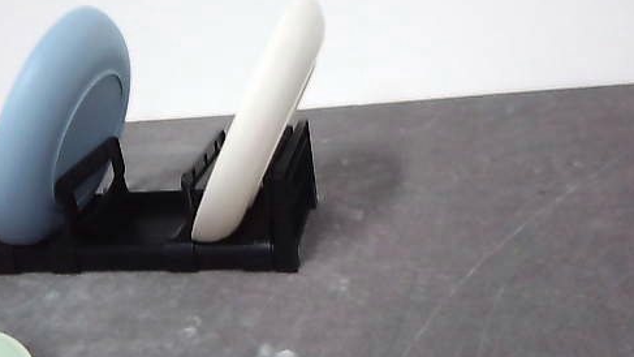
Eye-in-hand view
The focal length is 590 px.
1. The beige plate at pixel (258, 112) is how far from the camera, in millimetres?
352 mm.
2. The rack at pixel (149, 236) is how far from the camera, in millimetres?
503 mm.
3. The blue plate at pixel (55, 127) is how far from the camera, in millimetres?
402 mm.
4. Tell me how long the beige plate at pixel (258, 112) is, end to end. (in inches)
7 in.
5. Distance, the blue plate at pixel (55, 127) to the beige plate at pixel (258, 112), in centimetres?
15 cm.
